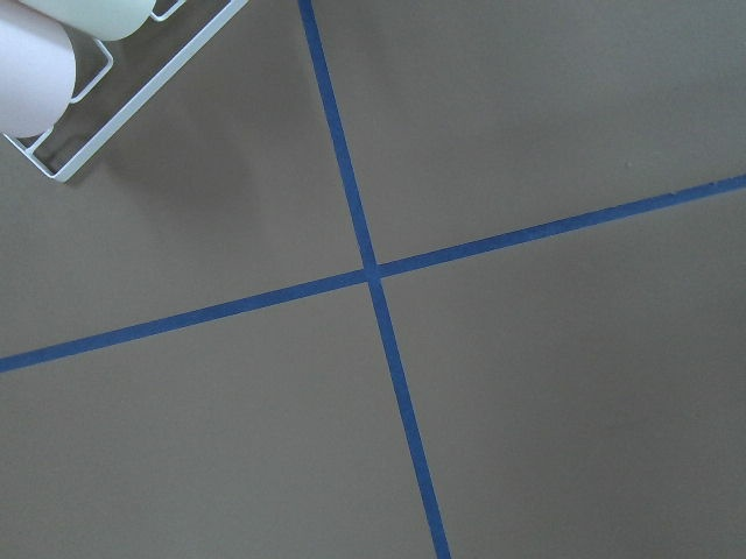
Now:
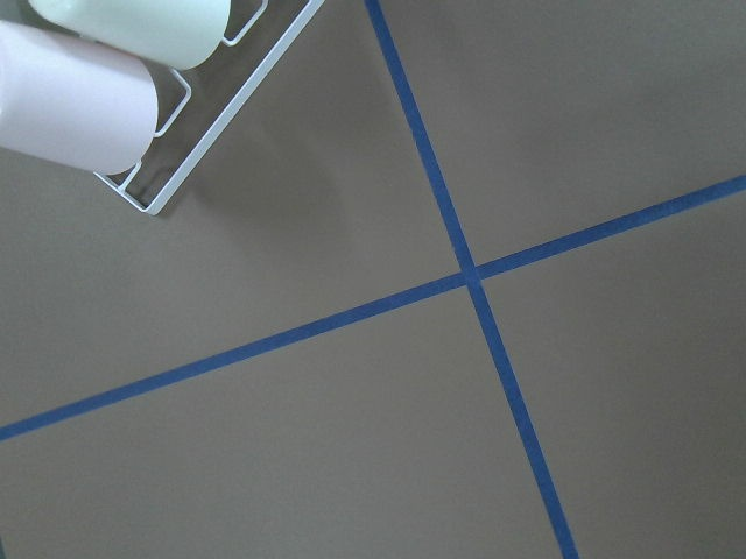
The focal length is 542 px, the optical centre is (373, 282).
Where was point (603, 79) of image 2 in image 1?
[507, 107]
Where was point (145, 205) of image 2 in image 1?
[53, 171]
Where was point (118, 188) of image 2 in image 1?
[25, 150]
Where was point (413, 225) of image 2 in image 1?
[323, 220]
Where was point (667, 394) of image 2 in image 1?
[534, 394]
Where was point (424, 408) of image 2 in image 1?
[317, 393]
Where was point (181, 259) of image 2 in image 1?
[86, 229]
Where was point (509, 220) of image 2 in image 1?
[412, 225]
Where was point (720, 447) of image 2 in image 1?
[574, 444]
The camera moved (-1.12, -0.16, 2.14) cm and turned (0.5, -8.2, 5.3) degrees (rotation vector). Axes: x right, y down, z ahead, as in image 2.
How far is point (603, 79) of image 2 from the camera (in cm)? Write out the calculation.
In image 1: (507, 107)
Lens distortion: small
Corrected for the turn = (507, 107) rotated by (-0.5, 8.2, -5.3) degrees = (575, 89)
Shift in x = 575 − 603 = -28 px
Pixels from centre = 575 − 373 = 202 px
Depth = (focal length × move right − pixels from centre × move ahead) / shift = (542 × (-1.12) − 202 × 2.14) / (-28) = (-607.04 − 432.28) / (-28) = -1039.32 / (-28) = 37.1 cm
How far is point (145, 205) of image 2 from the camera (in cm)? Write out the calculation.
In image 1: (53, 171)
Lens distortion: small
Corrected for the turn = (53, 171) rotated by (-0.5, 8.2, -5.3) degrees = (143, 208)
Shift in y = 208 − 205 = 3 px, too small to triangulate
Estimated depth ≈ 40.5 cm
